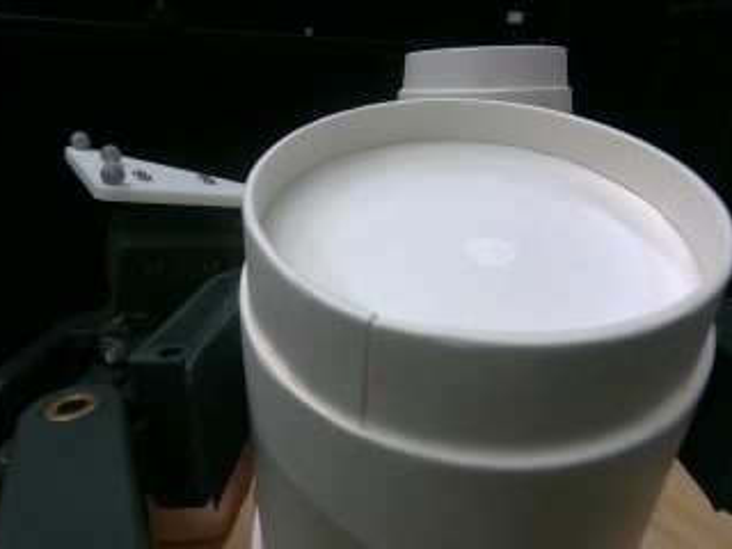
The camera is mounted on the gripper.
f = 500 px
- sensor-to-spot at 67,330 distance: 17.7 cm
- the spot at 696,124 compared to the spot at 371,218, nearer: the spot at 371,218
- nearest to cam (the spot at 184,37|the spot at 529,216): the spot at 529,216
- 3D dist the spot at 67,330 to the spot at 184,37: 104.7 cm
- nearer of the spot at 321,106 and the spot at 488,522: the spot at 488,522
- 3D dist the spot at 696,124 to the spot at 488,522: 158.5 cm
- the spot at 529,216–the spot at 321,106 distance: 120.1 cm
